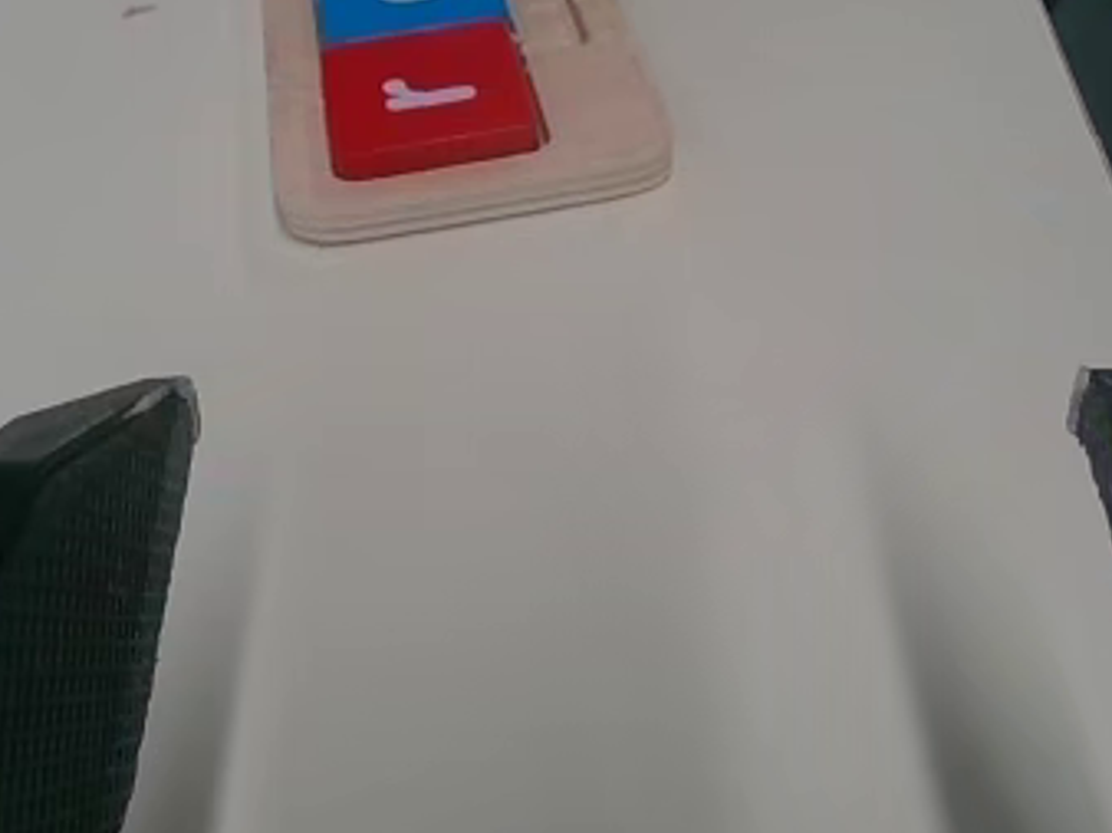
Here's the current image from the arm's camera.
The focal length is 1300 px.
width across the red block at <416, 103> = 34 millimeters.
